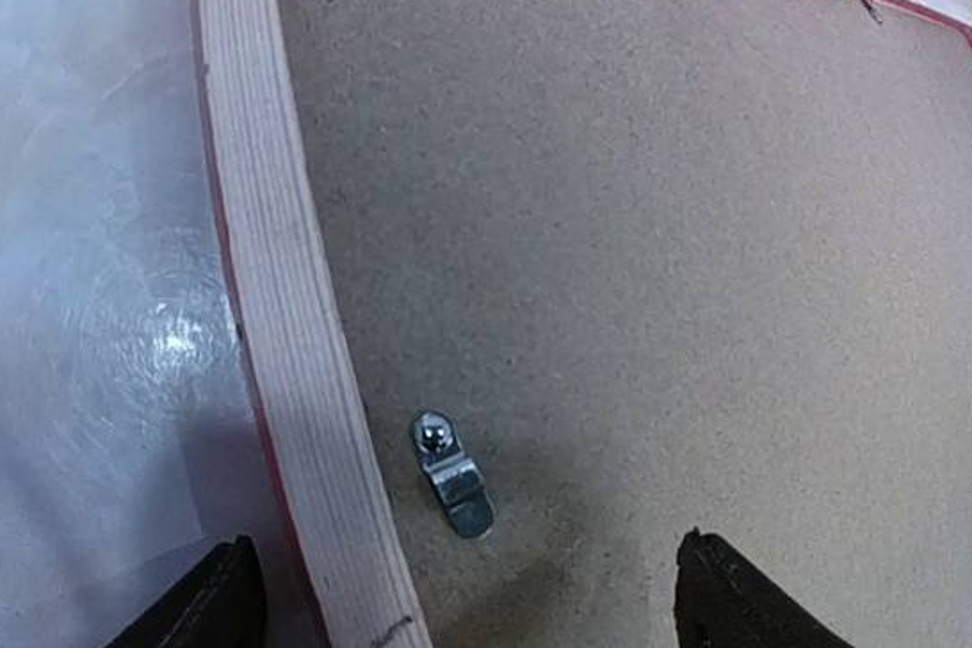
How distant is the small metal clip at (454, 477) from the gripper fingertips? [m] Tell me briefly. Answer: Right now, the small metal clip at (454, 477) is 0.018m from the gripper tips.
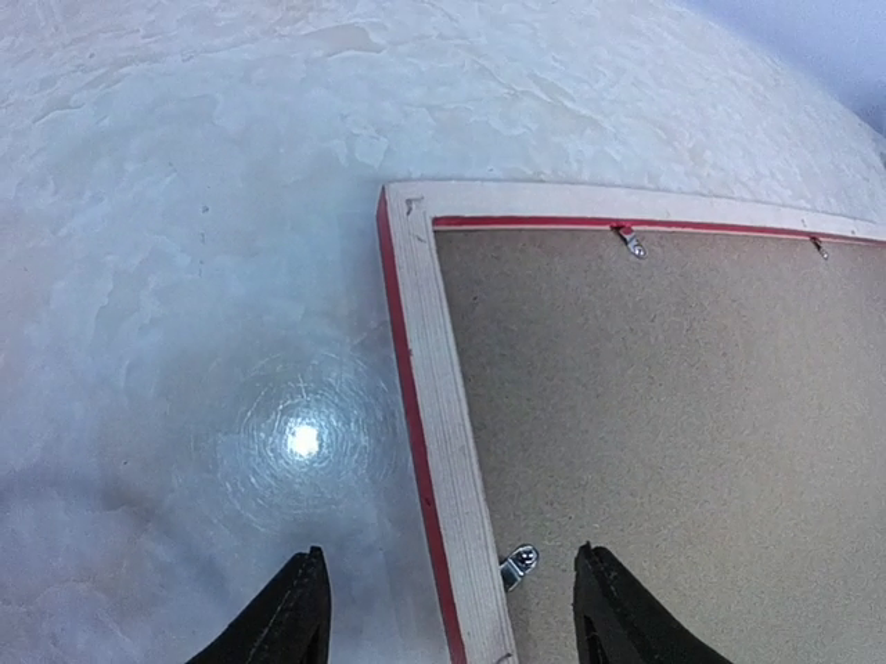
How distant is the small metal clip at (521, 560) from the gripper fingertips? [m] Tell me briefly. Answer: Right now, the small metal clip at (521, 560) is 0.054m from the gripper tips.
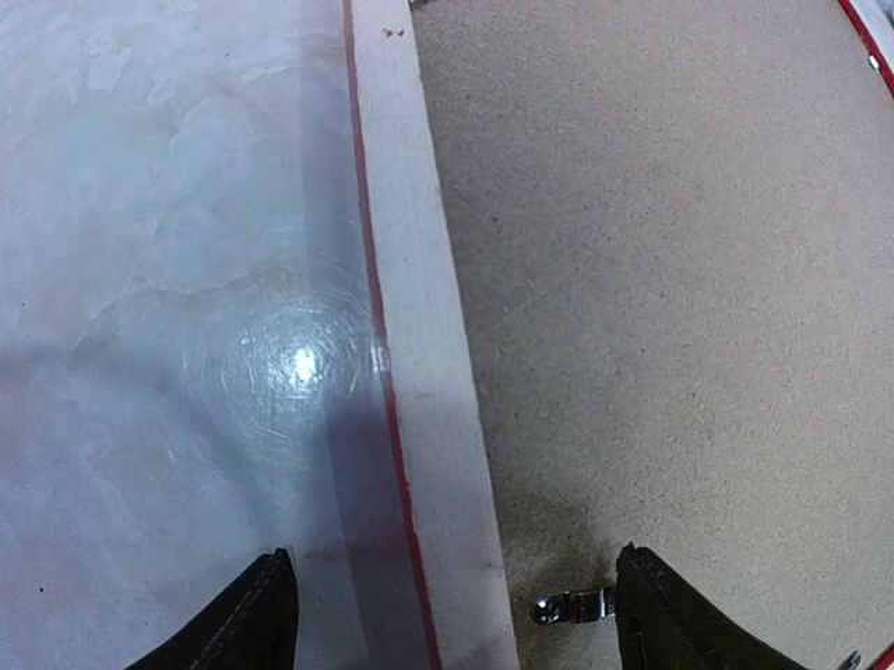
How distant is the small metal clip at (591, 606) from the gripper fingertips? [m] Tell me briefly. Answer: Right now, the small metal clip at (591, 606) is 0.034m from the gripper tips.
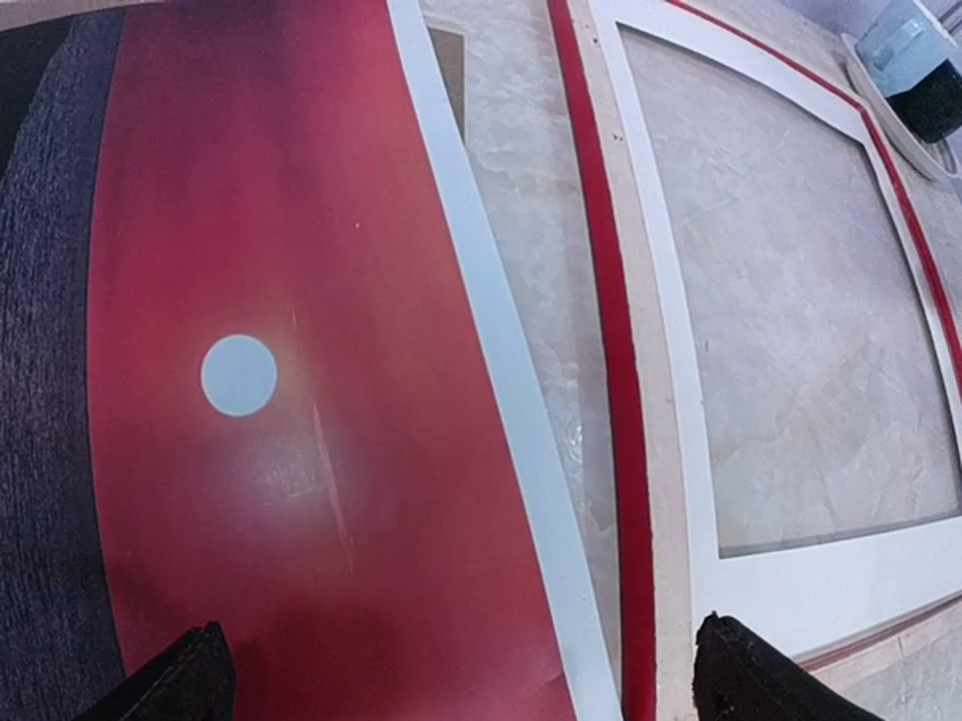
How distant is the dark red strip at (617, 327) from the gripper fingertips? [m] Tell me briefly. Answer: Right now, the dark red strip at (617, 327) is 0.144m from the gripper tips.
